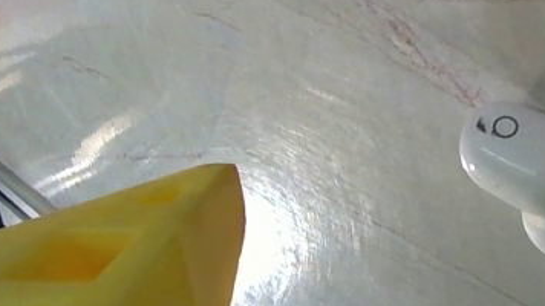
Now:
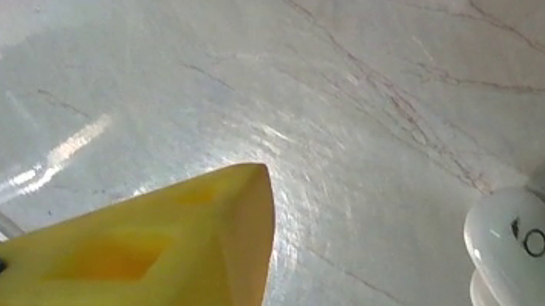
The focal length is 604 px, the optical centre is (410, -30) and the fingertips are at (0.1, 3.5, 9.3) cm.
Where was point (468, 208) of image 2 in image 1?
[465, 124]
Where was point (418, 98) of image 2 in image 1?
[416, 19]
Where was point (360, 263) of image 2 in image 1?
[366, 201]
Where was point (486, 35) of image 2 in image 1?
out of view
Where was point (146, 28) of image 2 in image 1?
out of view
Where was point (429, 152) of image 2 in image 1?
[428, 74]
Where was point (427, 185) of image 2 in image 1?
[427, 109]
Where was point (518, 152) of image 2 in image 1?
[512, 63]
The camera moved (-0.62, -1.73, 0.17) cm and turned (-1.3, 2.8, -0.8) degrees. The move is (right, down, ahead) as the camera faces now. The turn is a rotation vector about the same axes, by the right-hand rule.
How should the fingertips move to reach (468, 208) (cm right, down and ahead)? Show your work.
Same point in image 1: (465, 124)
Lens distortion: small
Corrected for the turn = (465, 124) rotated by (1.3, -2.8, 0.8) degrees = (433, 110)
Parallax in y = 110 - 208 = -98 px
Pixels from centre = 110 - (-30) = 140 px
Depth = (focal length * move down - pixels from centre * move ahead) / parallax = (604 * (-1.73) - 140 * 0.17) / (-98) = (-1044.92 - 23.8) / (-98) = -1068.72 / (-98) = 10.9 cm
Right of the camera = (x - centre x) * depth / focal length = (468 - 410) * 10.9 / 604 = 1.0 cm
Down from the camera = (y - centre y) * depth / focal length = (208 - (-30)) * 10.9 / 604 = 4.3 cm
From the fingertips = (right, down, depth) - fingertips = (1.0, 4.3, 10.9) - (0.1, 3.5, 9.3) = (0.9, 0.8, 1.6) cm
Would closing now pinch that exact spot? maybe
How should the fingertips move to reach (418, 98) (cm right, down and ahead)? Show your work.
Same point in image 1: (416, 19)
Lens distortion: small
Corrected for the turn = (416, 19) rotated by (1.3, -2.8, 0.8) degrees = (386, 5)
Parallax in y = 5 - 98 = -93 px
Pixels from centre = 5 - (-30) = 35 px
Depth = (focal length * move down - pixels from centre * move ahead) / parallax = (604 * (-1.73) - 35 * 0.17) / (-93) = (-1044.92 - 5.95) / (-93) = -1050.87 / (-93) = 11.3 cm
Right of the camera = (x - centre x) * depth / focal length = (418 - 410) * 11.3 / 604 = 0.1 cm
Down from the camera = (y - centre y) * depth / focal length = (98 - (-30)) * 11.3 / 604 = 2.4 cm
From the fingertips = (right, down, depth) - fingertips = (0.1, 2.4, 11.3) - (0.1, 3.5, 9.3) = (0.0, -1.1, 2.0) cm
Would closing now pinch that exact spot? no
